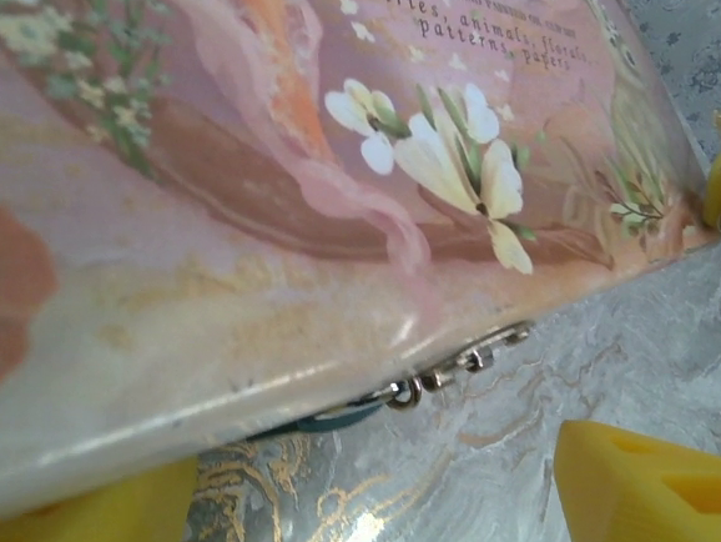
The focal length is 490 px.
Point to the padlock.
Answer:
[337,418]

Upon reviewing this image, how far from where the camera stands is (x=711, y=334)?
0.346 m

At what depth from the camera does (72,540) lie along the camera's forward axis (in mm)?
59

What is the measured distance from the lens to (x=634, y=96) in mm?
125

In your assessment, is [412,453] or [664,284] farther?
[664,284]

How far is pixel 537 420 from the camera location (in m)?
0.198

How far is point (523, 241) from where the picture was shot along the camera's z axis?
0.239 ft

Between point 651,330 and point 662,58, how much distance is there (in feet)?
1.250

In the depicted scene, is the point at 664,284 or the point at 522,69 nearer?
the point at 522,69

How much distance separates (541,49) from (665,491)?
0.085 m

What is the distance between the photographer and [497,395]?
0.187m

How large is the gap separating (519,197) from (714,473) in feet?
0.159

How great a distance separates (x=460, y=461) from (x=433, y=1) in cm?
14.0

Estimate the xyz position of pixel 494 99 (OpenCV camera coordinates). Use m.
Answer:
(0.023, -0.029, 0.083)

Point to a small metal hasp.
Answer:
(468, 364)

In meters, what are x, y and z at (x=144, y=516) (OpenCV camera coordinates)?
(-0.033, 0.037, 0.075)

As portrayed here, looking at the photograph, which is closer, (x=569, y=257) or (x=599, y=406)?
(x=569, y=257)

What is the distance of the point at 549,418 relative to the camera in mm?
202

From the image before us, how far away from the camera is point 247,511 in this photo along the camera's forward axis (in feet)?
0.394
